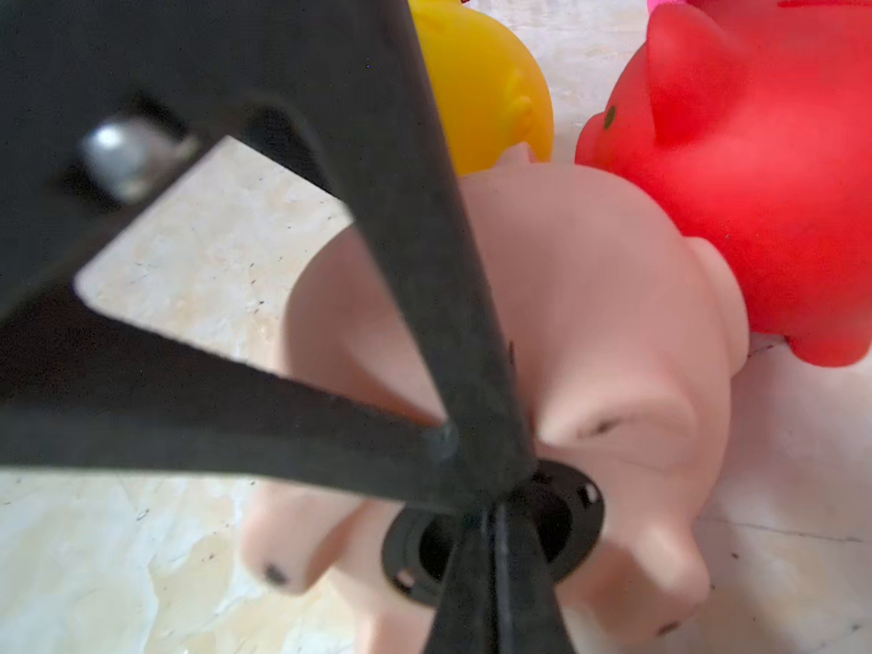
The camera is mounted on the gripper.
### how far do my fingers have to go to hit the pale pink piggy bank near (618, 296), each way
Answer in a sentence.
For the tool tip to get to the pale pink piggy bank near (618, 296), move it 2.2cm right, 4.6cm up and 1.1cm forward.

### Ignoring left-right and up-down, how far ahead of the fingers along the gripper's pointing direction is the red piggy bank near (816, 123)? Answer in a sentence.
The red piggy bank near (816, 123) lies ahead of the gripper tips, along the gripper axis, by 5.5cm.

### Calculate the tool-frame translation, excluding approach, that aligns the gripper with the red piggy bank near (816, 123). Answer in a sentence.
In the end effector's frame, pointing the fingers straight at the red piggy bank near (816, 123) calls for a shift of 7.9cm right and 6.7cm up.

